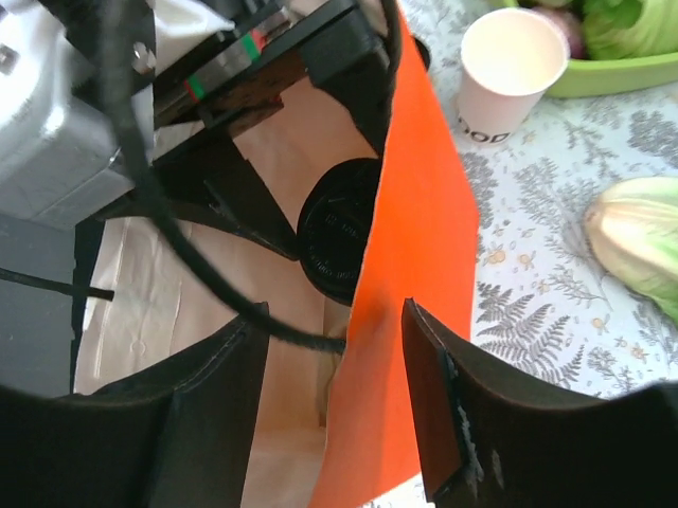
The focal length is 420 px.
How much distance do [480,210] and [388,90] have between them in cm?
31.3

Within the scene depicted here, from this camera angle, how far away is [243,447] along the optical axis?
0.368 ft

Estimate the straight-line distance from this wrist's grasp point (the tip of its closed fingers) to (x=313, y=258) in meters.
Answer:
0.094

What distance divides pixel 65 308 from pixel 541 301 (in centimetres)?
50.1

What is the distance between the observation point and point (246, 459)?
117mm

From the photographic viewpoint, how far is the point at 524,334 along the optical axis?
1.296 ft

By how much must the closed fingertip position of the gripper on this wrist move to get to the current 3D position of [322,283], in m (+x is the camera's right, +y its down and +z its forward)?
(-0.008, -0.006, 0.083)

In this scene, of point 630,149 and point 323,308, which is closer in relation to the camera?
point 323,308

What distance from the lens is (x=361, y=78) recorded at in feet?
0.431

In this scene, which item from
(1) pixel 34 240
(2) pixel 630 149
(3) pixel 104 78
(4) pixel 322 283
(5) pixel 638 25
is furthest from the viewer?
(1) pixel 34 240

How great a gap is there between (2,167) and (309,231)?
16.8 cm

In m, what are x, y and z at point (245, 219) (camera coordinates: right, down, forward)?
(-0.048, -0.020, 0.212)

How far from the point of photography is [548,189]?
43.1 centimetres

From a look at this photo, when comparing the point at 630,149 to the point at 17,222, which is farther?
the point at 17,222

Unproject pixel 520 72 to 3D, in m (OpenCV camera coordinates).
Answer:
(0.170, -0.174, 0.386)

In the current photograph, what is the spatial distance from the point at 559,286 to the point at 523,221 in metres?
0.073

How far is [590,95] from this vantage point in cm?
44.3

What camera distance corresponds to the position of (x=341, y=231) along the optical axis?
0.775 ft

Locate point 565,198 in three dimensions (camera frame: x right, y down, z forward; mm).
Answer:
(233, -62, 427)

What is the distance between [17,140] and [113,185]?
2.1 cm

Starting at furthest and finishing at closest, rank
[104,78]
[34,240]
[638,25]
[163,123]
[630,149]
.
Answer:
1. [34,240]
2. [630,149]
3. [638,25]
4. [163,123]
5. [104,78]

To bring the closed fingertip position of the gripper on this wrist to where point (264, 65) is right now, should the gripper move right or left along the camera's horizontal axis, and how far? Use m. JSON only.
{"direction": "left", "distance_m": 0.021}

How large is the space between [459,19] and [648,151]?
262 millimetres

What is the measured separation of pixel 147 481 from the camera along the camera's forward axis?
6.3 cm

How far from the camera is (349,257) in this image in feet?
0.749

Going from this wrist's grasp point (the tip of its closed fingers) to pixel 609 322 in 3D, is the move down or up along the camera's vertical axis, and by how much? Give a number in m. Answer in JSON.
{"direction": "down", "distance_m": 0.041}

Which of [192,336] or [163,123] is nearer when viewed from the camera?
[163,123]
